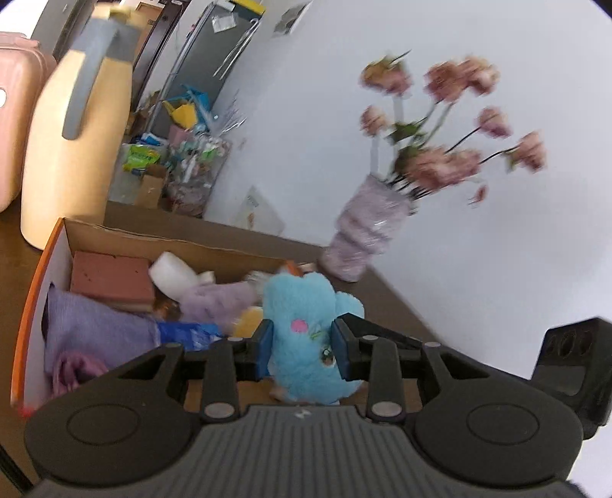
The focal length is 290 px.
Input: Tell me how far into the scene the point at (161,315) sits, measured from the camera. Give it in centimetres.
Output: Seen from the camera, the point at (161,315) lies at a depth of 28.8 centimetres.
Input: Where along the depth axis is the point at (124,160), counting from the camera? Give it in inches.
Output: The distance from the camera to the point at (124,160) is 87.8 inches.
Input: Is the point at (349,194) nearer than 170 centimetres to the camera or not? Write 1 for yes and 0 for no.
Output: 1
